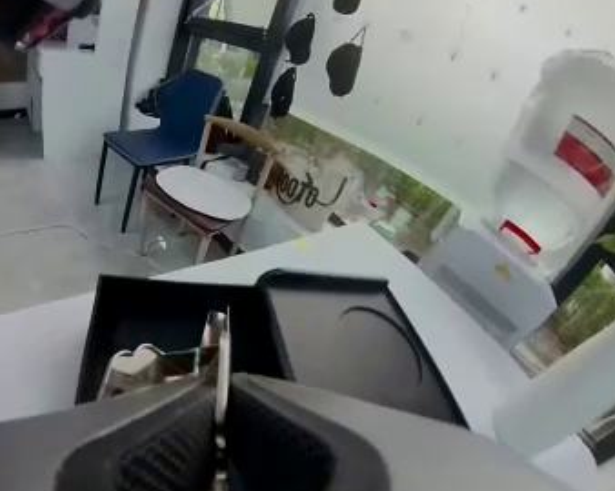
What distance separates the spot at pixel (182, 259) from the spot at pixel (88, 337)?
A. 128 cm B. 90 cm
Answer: A
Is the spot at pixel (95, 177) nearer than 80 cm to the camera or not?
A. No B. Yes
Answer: A
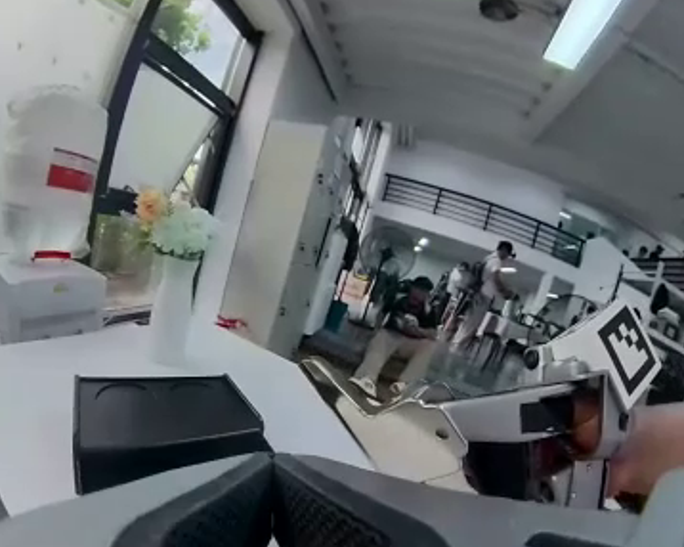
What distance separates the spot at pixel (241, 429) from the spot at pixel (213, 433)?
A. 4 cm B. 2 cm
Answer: A
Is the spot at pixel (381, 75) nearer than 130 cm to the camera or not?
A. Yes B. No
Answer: B
